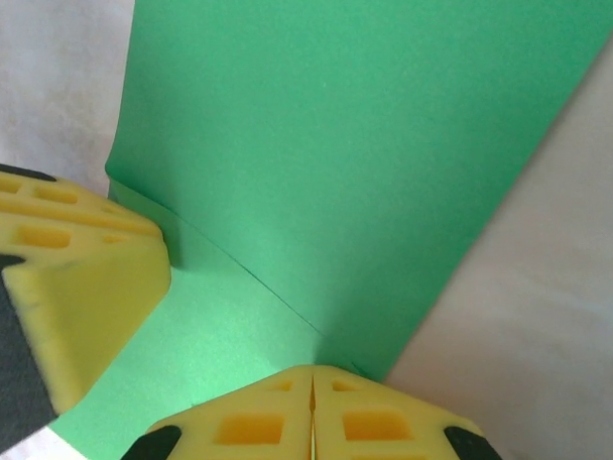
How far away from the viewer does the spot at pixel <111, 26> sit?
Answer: The camera is 10.3 centimetres from the spot at pixel <111, 26>.
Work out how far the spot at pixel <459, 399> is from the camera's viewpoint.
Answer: Roughly 7.8 centimetres from the viewpoint.
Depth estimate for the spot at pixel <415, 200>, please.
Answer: The depth is 7.3 centimetres.
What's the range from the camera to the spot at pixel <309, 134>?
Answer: I'd estimate 8.0 centimetres.
